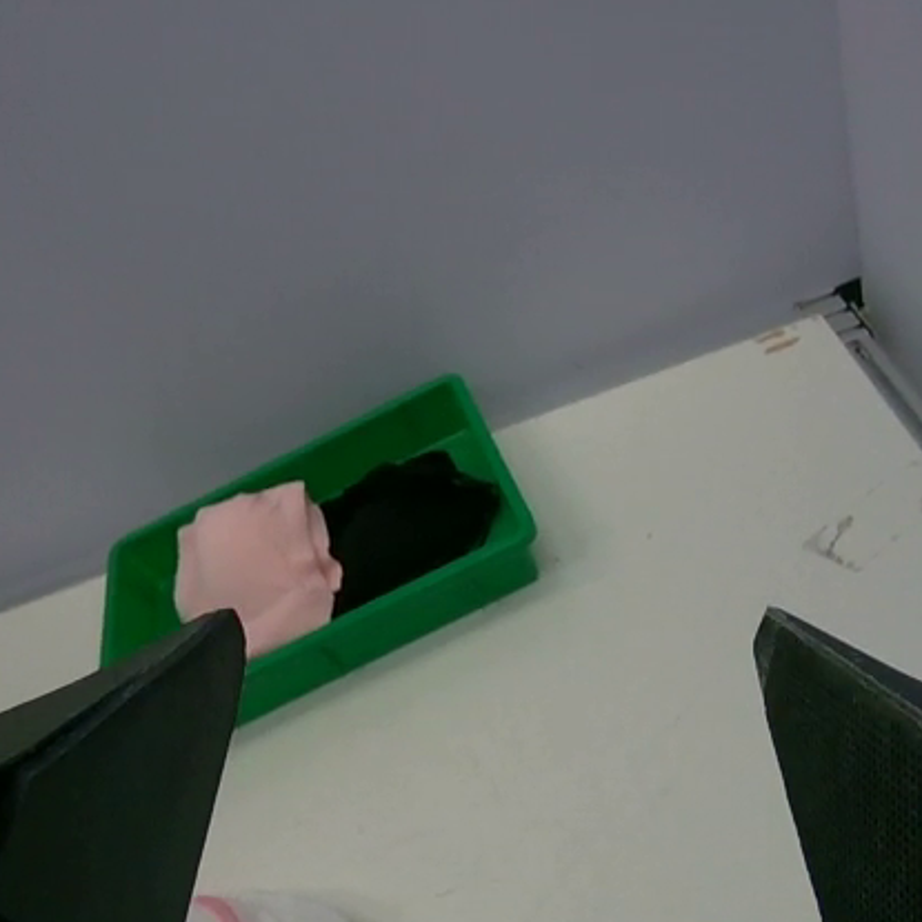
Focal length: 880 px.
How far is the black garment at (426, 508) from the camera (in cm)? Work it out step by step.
Real size ≈ 14.1 cm
Edge pixels: (331, 555), (481, 482)
Size in the image = √((481 - 331)² + (555 - 482)²) = 167 px
Depth = focal length · real size / size in the image = 880 · 14.1 / 167 = 74.3 cm
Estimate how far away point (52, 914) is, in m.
0.087
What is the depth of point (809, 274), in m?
0.803
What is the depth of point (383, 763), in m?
0.619
